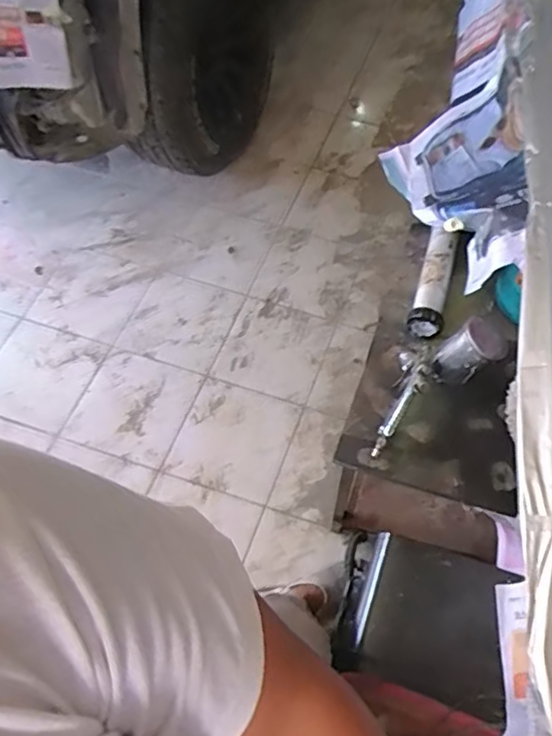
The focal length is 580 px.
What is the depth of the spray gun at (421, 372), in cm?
96.3
